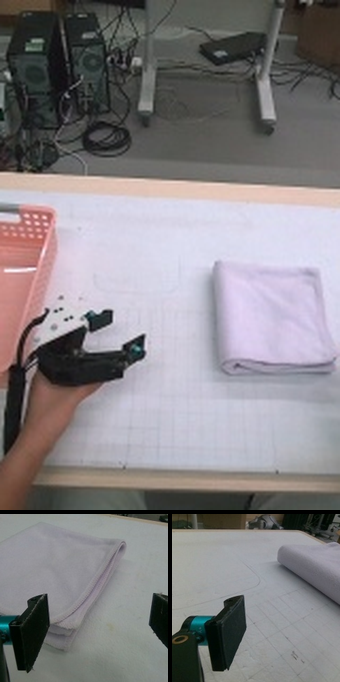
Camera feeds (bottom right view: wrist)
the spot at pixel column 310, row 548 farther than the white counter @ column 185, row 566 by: 4.5 centimeters
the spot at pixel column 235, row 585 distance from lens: 22.6 centimeters
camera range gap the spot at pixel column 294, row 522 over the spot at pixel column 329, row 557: 238.5 centimeters
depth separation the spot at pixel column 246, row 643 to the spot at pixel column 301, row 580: 11.3 centimeters
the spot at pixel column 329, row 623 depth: 18.9 centimeters
